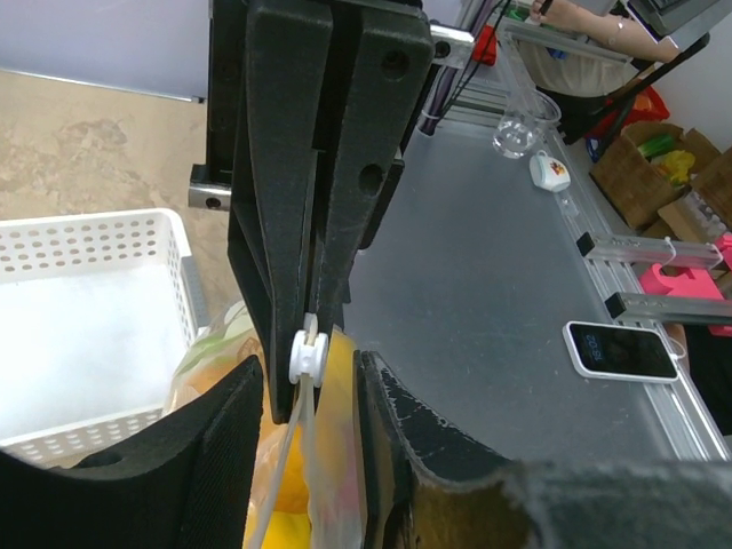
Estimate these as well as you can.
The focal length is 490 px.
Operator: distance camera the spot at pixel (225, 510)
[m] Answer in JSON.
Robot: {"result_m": 0.09}
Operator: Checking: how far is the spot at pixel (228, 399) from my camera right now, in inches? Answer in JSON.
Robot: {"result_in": 4}
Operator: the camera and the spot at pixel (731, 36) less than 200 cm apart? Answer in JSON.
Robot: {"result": false}
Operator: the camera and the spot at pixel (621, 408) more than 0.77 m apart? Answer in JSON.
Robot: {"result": false}
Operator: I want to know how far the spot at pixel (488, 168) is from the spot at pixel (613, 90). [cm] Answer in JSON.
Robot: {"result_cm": 96}
